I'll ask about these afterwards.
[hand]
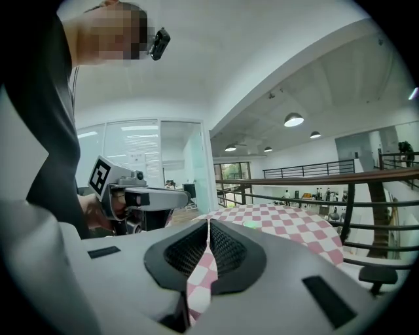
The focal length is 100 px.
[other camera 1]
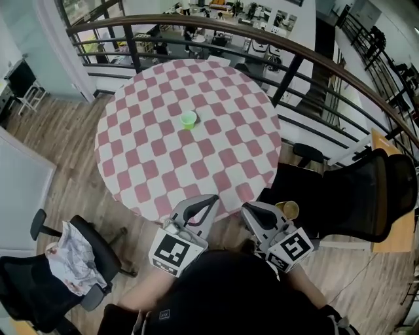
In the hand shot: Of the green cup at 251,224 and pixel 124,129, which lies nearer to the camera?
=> the green cup at 251,224
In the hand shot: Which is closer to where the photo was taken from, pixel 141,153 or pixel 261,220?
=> pixel 261,220
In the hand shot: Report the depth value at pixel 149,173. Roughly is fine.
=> ~1.6 meters
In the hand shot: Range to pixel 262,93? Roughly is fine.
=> ~1.1 meters
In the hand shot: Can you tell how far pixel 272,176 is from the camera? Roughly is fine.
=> ~6.4 meters
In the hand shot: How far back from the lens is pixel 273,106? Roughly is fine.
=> ~3.0 meters
